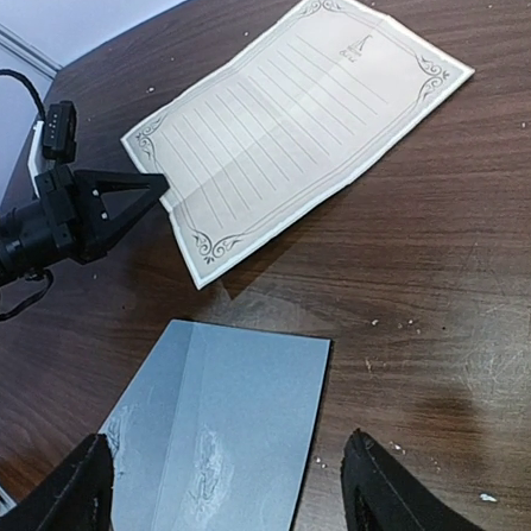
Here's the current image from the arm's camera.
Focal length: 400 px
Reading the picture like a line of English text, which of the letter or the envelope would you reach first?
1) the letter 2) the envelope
2) the envelope
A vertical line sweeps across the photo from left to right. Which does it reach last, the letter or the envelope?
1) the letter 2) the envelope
1) the letter
